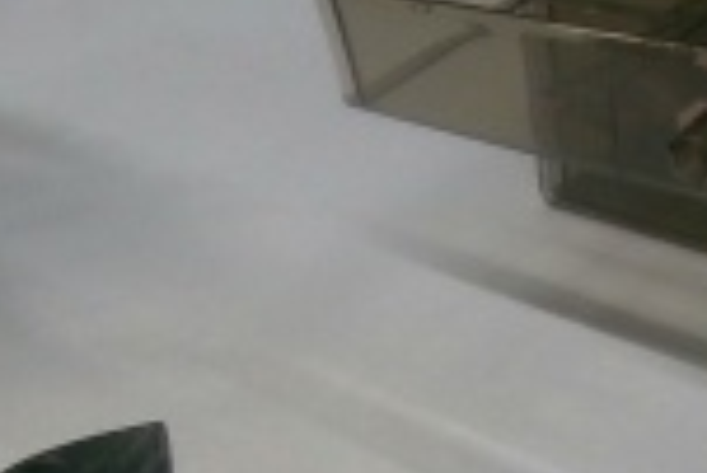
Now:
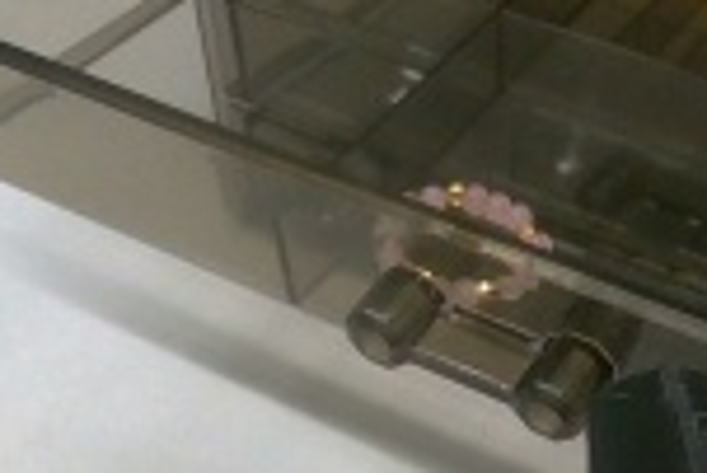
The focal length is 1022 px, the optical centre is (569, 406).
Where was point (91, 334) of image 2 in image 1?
[437, 284]
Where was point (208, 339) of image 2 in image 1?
[527, 285]
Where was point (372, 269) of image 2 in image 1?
[682, 124]
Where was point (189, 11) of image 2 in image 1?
[523, 21]
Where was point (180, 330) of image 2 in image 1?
[505, 279]
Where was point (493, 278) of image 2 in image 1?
out of view
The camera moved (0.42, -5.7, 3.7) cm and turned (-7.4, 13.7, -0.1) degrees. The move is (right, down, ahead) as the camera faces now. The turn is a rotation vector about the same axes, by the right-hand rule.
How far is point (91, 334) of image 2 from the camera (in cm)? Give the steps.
Match in image 1: (437, 284)
Lens distortion: small
Corrected for the turn = (437, 284) rotated by (7.4, -13.7, 0.1) degrees = (169, 134)
Parallax in y = 134 - 334 = -200 px
Pixels from centre = 134 - 406 = -272 px
Depth = (focal length * move down - pixels from centre * move ahead) / parallax = (1022 * (-5.7) - (-272) * 3.7) / (-200) = (-5825.4 - (-1006.4)) / (-200) = -4819 / (-200) = 24.1 cm
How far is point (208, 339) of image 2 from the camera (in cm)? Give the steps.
Match in image 1: (527, 285)
Lens distortion: small
Corrected for the turn = (527, 285) rotated by (7.4, -13.7, 0.1) degrees = (271, 140)
Parallax in y = 140 - 339 = -199 px
Pixels from centre = 140 - 406 = -266 px
Depth = (focal length * move down - pixels from centre * move ahead) / parallax = (1022 * (-5.7) - (-266) * 3.7) / (-199) = (-5825.4 - (-984.2)) / (-199) = -4841.2 / (-199) = 24.3 cm
